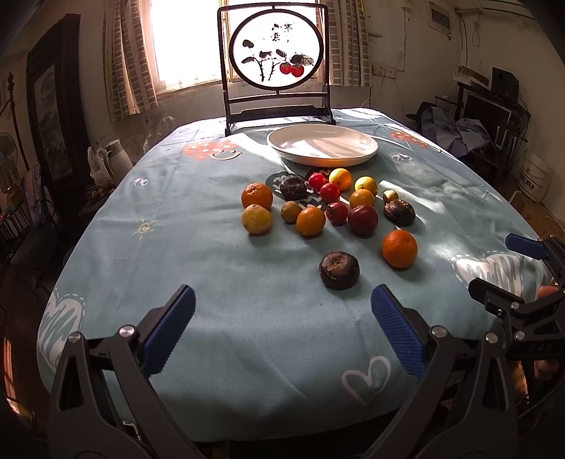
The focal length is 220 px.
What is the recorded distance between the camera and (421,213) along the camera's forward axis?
288mm

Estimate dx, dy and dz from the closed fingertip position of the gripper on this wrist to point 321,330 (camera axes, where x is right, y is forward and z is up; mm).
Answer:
(33, 36, -56)

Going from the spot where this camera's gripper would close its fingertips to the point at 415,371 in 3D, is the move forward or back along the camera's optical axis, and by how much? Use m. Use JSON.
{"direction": "back", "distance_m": 0.075}

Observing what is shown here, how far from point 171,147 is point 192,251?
43.8cm

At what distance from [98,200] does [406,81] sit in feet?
7.061

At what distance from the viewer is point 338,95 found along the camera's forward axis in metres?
1.165

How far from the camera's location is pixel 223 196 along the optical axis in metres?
0.355

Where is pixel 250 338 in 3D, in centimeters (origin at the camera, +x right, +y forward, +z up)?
(-2.8, 16.6, -9.8)

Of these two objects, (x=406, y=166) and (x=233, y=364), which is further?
(x=406, y=166)

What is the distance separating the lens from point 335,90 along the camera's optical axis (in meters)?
1.142

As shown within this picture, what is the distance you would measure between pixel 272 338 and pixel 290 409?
6.4cm

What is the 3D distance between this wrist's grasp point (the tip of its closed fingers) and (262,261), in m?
0.117

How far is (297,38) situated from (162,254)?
2.298 ft

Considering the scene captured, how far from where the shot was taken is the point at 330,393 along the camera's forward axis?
12.4 cm

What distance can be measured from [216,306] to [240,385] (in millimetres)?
84

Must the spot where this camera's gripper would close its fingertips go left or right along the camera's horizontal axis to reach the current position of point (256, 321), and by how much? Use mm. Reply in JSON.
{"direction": "left", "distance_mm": 24}

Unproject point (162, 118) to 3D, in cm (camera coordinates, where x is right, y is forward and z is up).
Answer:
(-73.9, 107.7, 64.9)

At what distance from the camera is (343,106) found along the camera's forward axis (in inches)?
47.48

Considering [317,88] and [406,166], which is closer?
[406,166]

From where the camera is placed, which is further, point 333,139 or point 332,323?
point 333,139

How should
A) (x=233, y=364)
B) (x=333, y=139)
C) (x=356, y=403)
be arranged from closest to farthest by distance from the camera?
(x=356, y=403), (x=233, y=364), (x=333, y=139)

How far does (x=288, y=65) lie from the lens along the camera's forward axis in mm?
562

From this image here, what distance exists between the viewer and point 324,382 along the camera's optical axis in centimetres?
13.0

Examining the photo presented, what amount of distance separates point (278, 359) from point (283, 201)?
23.5 cm

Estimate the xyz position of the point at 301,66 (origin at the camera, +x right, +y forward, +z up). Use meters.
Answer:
(0.061, 0.560, 0.505)

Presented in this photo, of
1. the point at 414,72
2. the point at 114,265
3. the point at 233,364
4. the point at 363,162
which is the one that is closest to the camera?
the point at 233,364

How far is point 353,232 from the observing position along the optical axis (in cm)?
27.3
